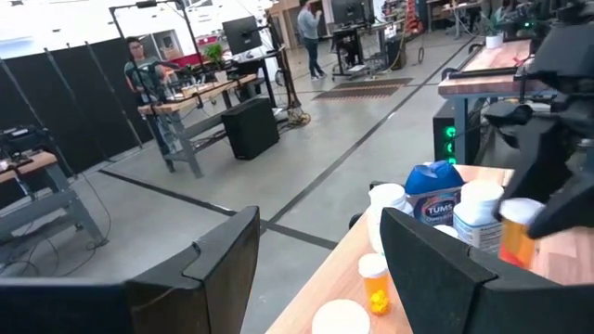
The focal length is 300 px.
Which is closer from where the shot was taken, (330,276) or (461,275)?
(461,275)

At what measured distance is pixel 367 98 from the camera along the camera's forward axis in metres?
4.557

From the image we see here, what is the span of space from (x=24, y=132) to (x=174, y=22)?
2.541m

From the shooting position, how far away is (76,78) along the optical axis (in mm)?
3877

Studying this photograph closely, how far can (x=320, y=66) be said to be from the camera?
6.076 meters

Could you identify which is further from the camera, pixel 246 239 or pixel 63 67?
pixel 63 67

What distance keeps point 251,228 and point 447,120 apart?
209.5 centimetres

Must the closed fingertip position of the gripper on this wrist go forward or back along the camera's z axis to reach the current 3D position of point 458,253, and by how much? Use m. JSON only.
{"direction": "back", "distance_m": 0.039}

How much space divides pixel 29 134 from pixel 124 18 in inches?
84.25

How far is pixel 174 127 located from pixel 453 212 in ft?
10.930

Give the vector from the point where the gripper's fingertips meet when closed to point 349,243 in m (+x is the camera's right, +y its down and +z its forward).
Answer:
(0.059, 0.082, 0.301)

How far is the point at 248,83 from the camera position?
3745 mm

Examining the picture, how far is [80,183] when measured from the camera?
405.1 centimetres

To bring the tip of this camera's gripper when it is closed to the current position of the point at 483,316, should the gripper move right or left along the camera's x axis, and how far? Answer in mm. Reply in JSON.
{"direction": "right", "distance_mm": 25}

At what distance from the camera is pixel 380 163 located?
2696mm

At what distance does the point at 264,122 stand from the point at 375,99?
1.822m

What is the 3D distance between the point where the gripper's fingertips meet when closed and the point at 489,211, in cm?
27.3

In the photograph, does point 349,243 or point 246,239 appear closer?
point 246,239

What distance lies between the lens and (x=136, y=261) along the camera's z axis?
218.7 centimetres

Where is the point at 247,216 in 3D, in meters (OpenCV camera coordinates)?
(-0.016, 0.015, 0.096)

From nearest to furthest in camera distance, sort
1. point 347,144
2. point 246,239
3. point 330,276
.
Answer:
point 246,239, point 330,276, point 347,144

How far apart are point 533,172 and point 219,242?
0.877 feet

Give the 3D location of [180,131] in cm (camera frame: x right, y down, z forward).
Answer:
(-127.7, -41.2, 323.6)

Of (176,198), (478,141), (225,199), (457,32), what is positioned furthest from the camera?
(457,32)

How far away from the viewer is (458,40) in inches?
238.11

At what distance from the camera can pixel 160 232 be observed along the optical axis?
8.154 feet

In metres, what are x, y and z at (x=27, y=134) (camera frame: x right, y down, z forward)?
(-2.103, -0.274, 2.303)
